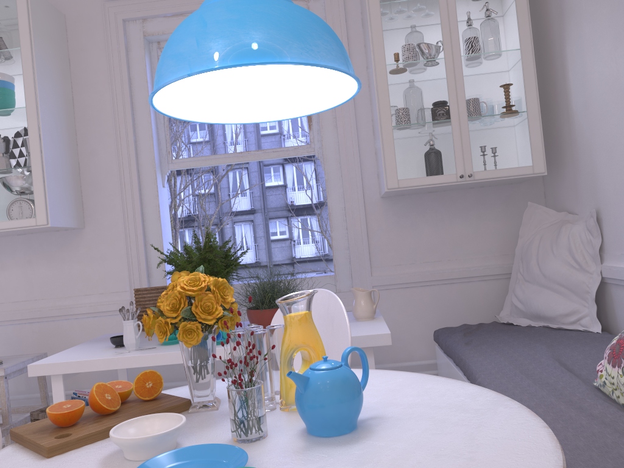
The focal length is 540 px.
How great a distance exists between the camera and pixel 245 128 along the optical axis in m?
3.38

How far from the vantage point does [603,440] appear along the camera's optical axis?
1.26 metres

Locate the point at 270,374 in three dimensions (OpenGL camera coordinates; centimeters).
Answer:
(-10, -33, -126)

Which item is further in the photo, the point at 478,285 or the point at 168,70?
the point at 478,285

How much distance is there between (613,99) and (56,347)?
10.7 feet

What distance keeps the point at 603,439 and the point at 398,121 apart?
1869 mm

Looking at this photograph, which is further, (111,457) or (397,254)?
(397,254)

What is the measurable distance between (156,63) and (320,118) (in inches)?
43.8

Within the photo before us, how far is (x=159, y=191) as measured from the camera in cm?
332

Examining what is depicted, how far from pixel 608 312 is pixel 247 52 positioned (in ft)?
7.02

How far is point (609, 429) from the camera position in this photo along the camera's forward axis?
1307mm

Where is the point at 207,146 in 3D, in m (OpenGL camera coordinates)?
(-0.66, 0.55, -3.40)

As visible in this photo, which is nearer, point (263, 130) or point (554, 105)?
point (554, 105)

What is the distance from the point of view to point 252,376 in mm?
1078

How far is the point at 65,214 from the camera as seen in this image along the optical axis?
3073 millimetres

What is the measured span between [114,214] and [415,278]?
6.06 feet

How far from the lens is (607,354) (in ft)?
4.95

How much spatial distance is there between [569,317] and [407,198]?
1082 mm

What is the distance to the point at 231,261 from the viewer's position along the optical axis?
2.77 meters

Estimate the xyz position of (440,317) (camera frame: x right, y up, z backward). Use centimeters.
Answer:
(75, -49, -316)

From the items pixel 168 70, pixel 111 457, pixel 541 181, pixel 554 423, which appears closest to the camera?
pixel 111 457

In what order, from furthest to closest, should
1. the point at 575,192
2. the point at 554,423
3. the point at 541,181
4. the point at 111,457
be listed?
the point at 541,181 → the point at 575,192 → the point at 554,423 → the point at 111,457

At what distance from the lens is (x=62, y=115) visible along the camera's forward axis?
315 centimetres
